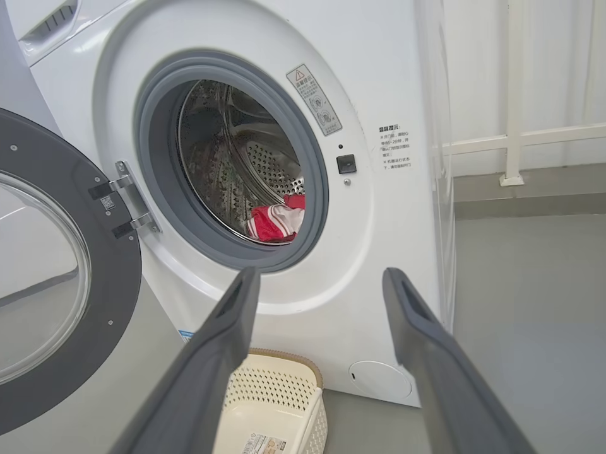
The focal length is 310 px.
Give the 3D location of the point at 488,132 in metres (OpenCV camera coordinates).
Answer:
(0.548, -0.278, 0.873)

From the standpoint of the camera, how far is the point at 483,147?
2.855 feet

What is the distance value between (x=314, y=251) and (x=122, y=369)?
69.7 cm

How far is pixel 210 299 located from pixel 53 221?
0.878ft

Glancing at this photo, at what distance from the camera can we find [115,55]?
1.318 ft

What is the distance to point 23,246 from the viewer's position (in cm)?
39.4

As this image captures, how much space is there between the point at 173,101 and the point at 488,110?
2.761 feet

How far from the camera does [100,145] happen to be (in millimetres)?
485

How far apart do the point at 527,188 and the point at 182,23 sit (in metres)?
0.945

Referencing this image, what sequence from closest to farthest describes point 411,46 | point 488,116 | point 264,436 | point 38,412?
point 411,46, point 38,412, point 264,436, point 488,116

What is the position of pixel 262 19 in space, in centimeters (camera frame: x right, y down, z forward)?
(-4.1, -21.1, 30.6)

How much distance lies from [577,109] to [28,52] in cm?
119.6

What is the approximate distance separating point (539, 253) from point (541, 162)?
347mm

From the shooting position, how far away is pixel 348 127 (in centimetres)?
32.8

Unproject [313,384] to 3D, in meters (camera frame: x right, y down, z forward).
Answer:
(0.018, 0.262, 0.506)

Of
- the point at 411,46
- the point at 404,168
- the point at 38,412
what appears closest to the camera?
the point at 411,46

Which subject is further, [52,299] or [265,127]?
[265,127]

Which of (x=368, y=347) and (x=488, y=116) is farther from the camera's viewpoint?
(x=488, y=116)

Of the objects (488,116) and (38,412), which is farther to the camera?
(488,116)

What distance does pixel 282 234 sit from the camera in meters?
0.567

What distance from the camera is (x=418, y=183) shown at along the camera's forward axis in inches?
12.17

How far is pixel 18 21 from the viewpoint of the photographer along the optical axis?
0.426m

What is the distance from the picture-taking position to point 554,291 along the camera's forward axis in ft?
2.055
